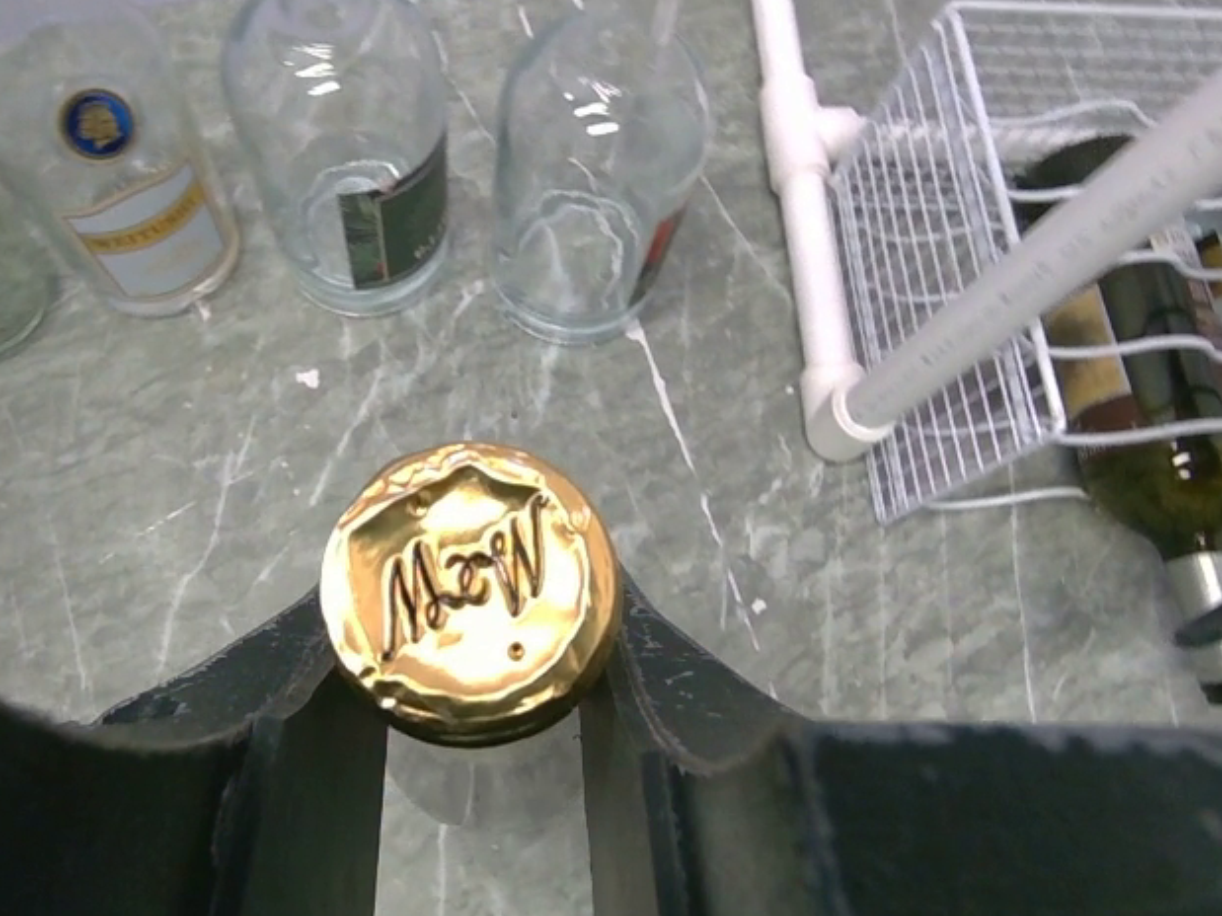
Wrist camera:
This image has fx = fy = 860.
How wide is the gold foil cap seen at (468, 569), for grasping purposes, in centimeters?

I'd put it at 3.6 cm.

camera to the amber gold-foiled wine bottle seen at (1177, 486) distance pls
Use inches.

Looks like 15.8 in.

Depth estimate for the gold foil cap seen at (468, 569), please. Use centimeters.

Around 10.5 cm.

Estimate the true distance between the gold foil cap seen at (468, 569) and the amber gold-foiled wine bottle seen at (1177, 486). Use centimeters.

43.2 cm or so.

